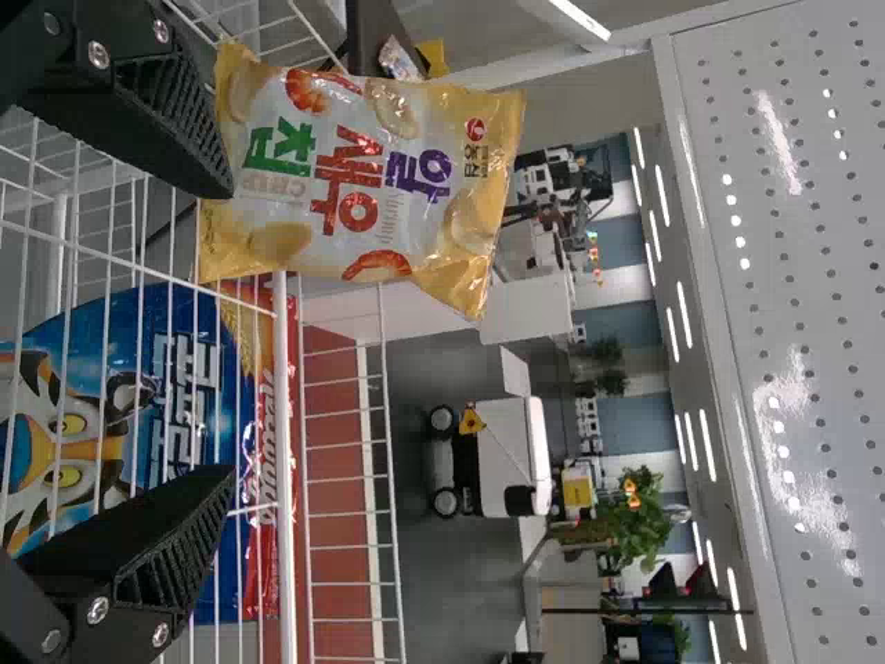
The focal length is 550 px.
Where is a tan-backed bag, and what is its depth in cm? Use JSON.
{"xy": [369, 179], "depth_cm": 39.6}
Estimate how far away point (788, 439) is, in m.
0.350
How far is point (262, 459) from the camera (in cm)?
45.3
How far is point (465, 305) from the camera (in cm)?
42.7
